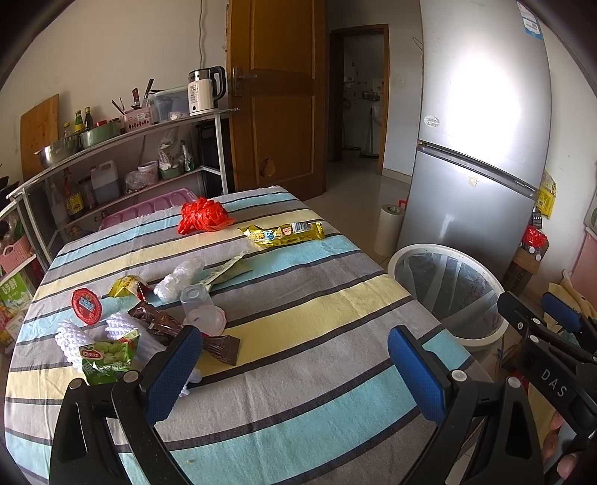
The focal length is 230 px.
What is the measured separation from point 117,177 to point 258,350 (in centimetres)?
129.2

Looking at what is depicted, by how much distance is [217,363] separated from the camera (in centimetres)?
17.5

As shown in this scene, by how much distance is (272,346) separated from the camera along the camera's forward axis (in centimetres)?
19.2

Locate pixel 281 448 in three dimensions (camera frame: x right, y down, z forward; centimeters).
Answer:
(-1.0, 13.0, 12.0)

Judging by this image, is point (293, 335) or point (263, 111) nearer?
point (293, 335)

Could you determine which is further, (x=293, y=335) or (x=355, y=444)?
(x=293, y=335)

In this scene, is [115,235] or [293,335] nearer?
[293,335]

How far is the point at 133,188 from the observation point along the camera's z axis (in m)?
0.969

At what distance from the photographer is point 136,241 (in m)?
0.338

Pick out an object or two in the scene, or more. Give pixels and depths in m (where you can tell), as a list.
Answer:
- striped tablecloth [317,309]: 0.227 m
- crumpled red plastic bag [201,216]: 0.325 m
- white kettle [205,91]: 0.751 m
- clear upturned plastic cup [203,310]
- long yellow snack wrapper [285,232]: 0.303 m
- flat greenish sachet [227,270]: 0.270 m

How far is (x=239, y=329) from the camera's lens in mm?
206

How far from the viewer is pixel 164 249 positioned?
1.040 feet

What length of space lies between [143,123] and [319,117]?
1163 millimetres

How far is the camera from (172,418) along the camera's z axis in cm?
12.9

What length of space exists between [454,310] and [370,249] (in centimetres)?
81.4

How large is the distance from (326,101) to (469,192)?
1278mm

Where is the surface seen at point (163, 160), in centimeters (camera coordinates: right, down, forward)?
(-72.4, -55.4, 101.8)

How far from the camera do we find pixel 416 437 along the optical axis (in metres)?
0.115
